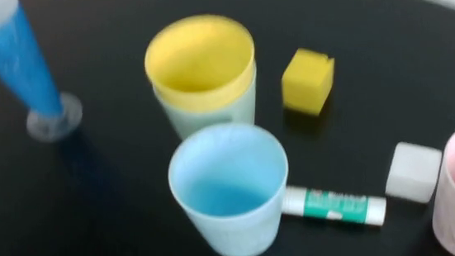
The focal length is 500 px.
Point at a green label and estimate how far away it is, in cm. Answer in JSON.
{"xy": [324, 205], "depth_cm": 39.0}
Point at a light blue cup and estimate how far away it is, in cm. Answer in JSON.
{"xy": [227, 172], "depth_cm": 37.6}
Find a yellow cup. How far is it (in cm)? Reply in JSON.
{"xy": [200, 59], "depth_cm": 40.8}
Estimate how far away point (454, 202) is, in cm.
32.3
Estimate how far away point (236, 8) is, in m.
0.539
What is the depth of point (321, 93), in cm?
44.4
